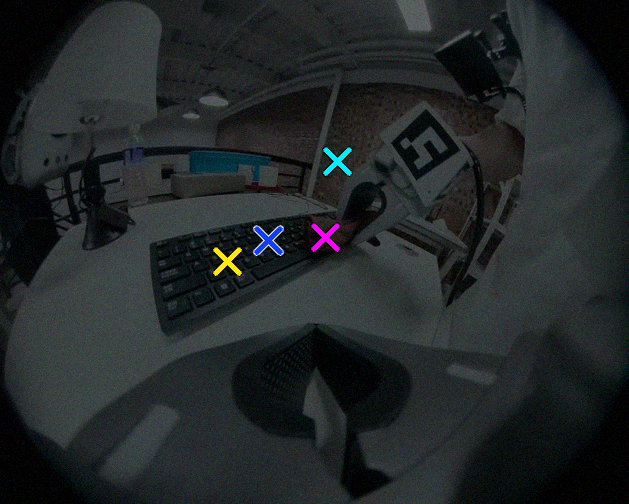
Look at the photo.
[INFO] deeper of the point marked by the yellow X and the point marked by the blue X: the point marked by the blue X
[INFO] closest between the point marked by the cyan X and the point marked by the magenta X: the point marked by the magenta X
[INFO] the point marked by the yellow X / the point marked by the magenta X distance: 115 mm
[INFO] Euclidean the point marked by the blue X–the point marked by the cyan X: 2300 mm
